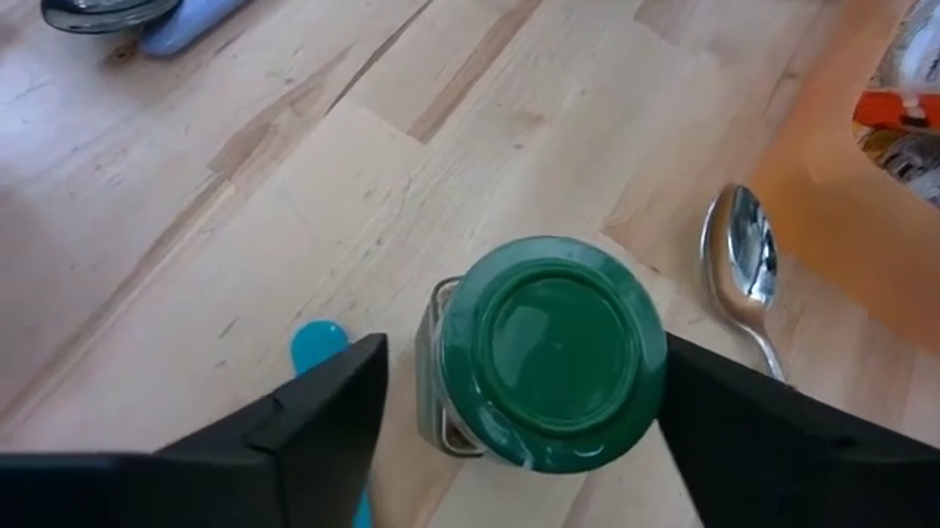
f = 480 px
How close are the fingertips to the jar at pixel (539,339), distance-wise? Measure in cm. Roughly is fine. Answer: Looks like 2 centimetres.
